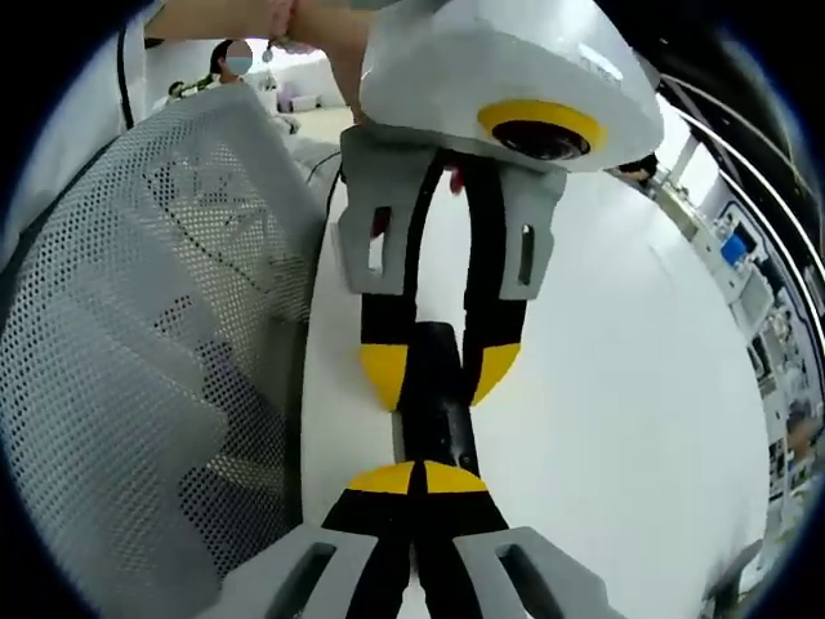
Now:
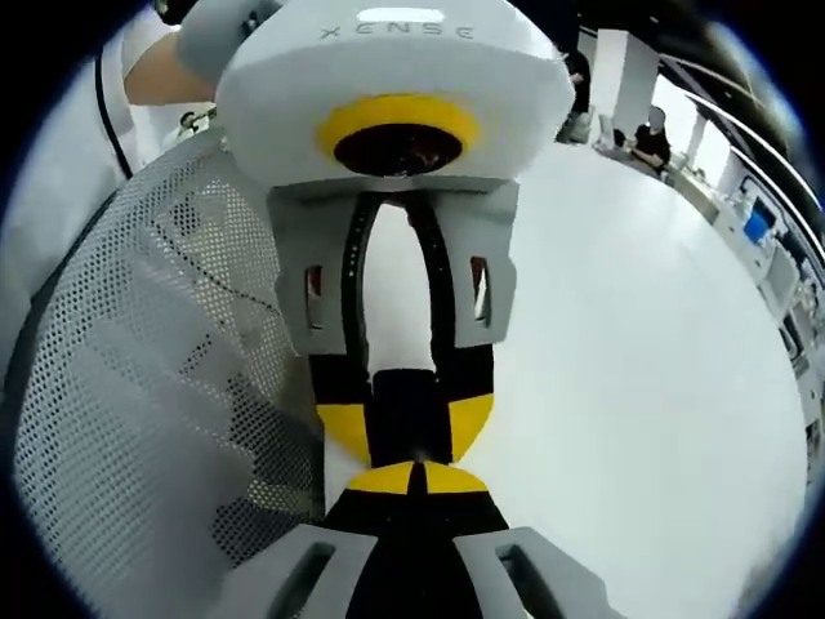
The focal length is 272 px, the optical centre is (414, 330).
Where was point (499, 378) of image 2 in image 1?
hidden
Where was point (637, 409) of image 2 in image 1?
[606, 395]
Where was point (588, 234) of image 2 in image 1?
[566, 231]
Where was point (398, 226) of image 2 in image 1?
hidden
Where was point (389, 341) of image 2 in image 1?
hidden
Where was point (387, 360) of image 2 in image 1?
hidden
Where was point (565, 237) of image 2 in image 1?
hidden
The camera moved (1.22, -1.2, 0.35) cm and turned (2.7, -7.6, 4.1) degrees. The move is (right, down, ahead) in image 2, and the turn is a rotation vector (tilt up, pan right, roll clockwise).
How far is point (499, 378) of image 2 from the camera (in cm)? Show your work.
In image 1: hidden, so can't triangulate
Estimated depth ~ 17.1 cm
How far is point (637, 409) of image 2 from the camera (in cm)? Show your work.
In image 1: (606, 395)
Lens distortion: too large to triangulate
Estimated depth ~ 15.1 cm
